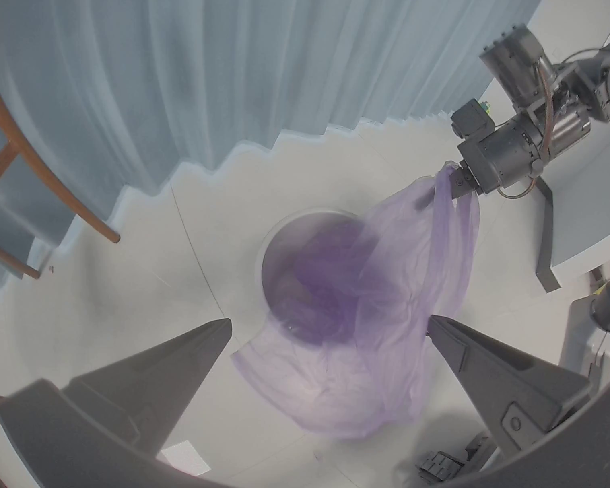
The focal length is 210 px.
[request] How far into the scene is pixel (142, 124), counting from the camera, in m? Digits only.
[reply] 0.381
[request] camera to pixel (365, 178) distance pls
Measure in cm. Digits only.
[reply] 74.1
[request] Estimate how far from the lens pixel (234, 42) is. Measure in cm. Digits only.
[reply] 36.7
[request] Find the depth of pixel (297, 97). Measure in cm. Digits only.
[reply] 61.7
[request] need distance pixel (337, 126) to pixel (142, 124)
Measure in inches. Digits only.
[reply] 29.3
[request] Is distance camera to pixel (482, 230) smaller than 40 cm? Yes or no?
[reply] No.
